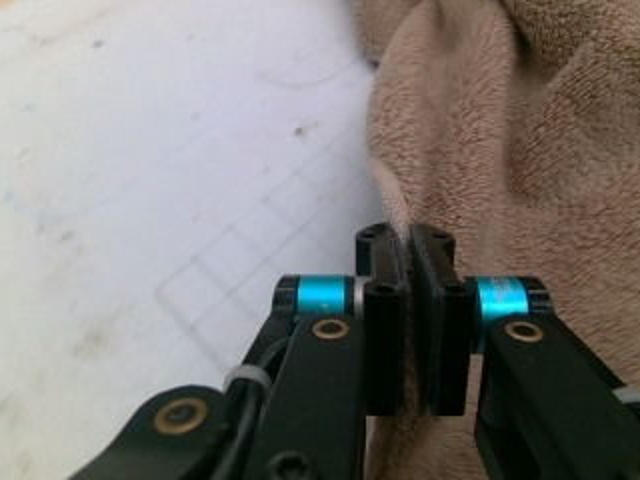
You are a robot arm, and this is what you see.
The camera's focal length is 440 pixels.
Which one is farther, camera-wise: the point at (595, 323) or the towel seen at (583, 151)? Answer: the towel seen at (583, 151)
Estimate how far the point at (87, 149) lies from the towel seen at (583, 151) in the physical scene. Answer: roughly 23.1 cm
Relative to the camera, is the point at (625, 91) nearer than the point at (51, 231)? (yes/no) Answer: yes
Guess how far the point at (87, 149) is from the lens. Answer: roughly 22.8 cm
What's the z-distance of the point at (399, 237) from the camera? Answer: roughly 12.2 cm
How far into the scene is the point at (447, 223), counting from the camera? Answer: roughly 14.6 cm
